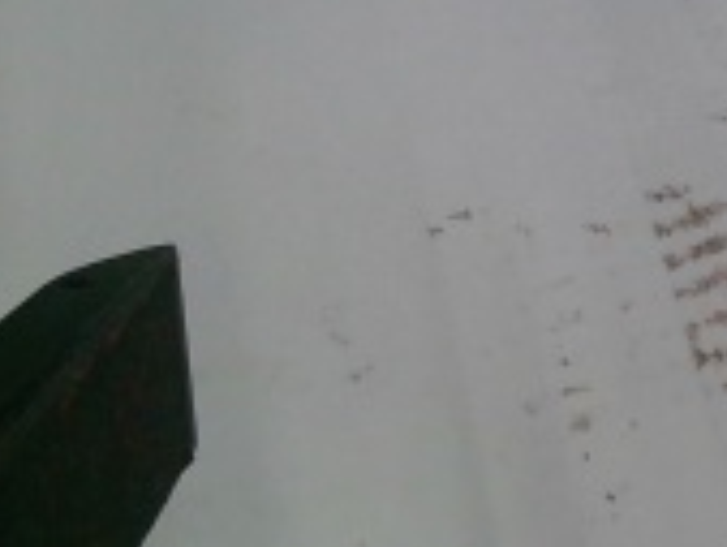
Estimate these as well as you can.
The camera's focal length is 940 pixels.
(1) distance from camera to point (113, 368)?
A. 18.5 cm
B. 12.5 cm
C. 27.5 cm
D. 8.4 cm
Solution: D.
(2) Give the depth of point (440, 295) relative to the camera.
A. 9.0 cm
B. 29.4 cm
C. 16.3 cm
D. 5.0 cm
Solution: B.
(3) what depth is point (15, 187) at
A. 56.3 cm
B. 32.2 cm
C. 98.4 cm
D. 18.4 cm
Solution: B.
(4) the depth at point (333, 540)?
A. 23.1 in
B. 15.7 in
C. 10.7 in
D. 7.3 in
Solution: C.
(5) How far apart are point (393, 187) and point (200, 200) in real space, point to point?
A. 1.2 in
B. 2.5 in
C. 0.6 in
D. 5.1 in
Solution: B.
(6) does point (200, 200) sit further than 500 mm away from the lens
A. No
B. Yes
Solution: A.
